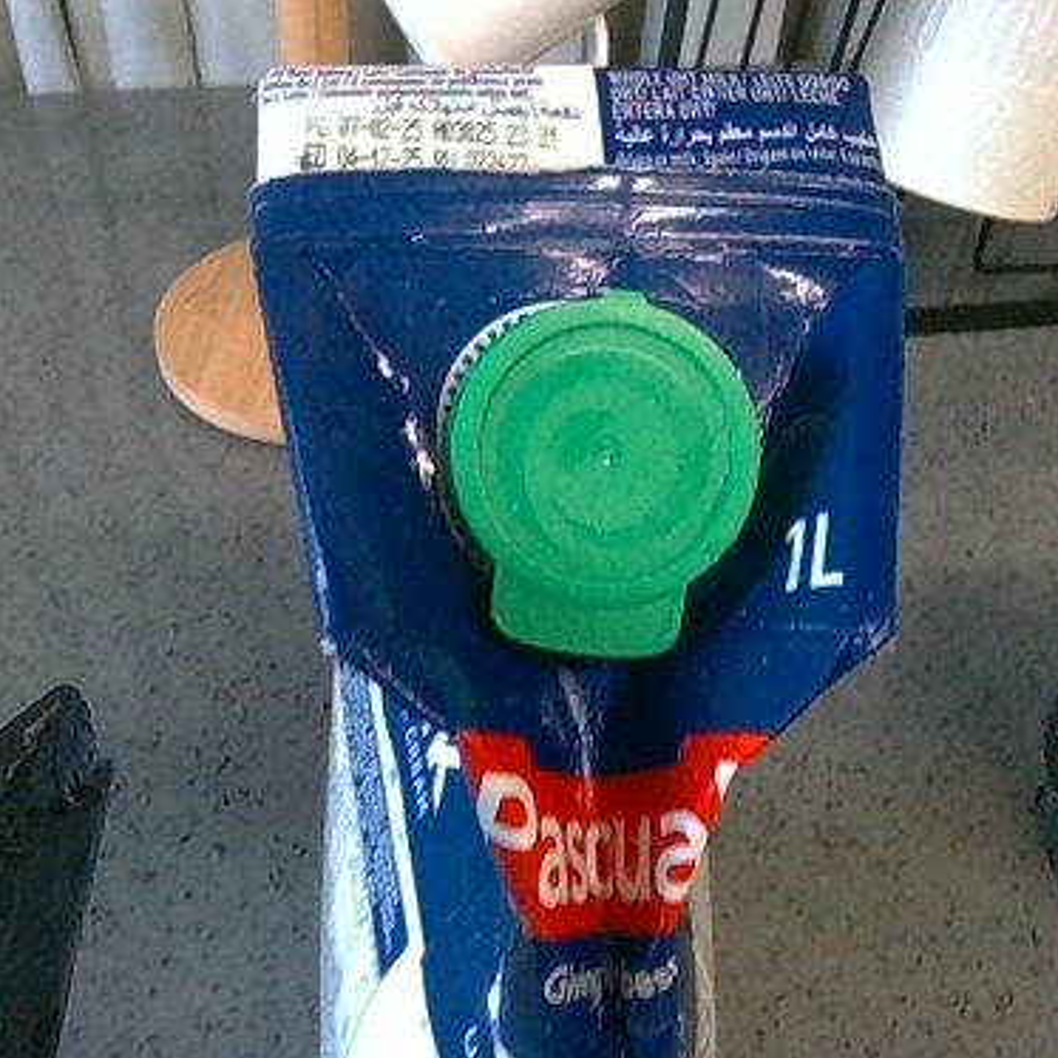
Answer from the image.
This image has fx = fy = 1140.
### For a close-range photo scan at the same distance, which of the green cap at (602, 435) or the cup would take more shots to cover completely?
The cup

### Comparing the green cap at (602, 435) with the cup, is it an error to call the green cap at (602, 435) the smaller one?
No

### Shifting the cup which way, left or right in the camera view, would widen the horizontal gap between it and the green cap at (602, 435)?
Right

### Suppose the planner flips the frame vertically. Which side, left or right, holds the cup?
Right

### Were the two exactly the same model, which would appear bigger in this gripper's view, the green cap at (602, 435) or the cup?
The green cap

